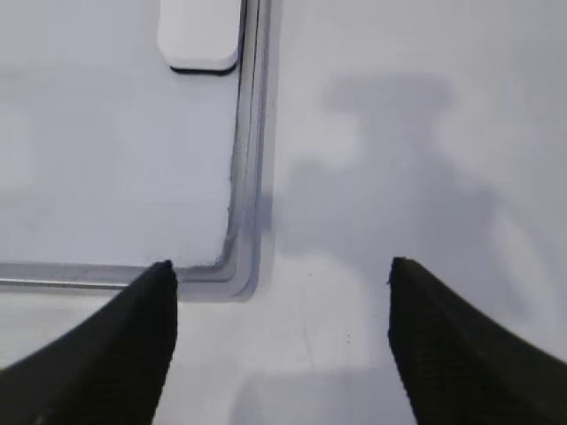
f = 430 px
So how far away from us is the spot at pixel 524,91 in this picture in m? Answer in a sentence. From the viewpoint of this photo, the spot at pixel 524,91 is 0.364 meters away.
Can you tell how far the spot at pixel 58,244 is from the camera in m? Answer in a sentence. From the viewpoint of this photo, the spot at pixel 58,244 is 0.298 meters away.
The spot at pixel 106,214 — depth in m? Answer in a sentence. Relative to the camera, the spot at pixel 106,214 sits at a depth of 0.308 meters.
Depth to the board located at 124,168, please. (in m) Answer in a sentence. The image puts the board located at 124,168 at a depth of 0.323 meters.
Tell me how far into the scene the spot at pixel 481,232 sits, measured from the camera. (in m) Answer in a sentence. Seen from the camera, the spot at pixel 481,232 lies at a depth of 0.314 meters.
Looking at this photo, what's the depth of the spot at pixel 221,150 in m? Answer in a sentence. Measured from the camera, the spot at pixel 221,150 is 0.327 meters away.
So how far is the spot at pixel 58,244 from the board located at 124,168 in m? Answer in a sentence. The estimated distance from the board located at 124,168 to the spot at pixel 58,244 is 0.069 meters.
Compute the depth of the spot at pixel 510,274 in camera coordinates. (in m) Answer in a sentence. The z-distance from the camera to the spot at pixel 510,274 is 0.301 meters.
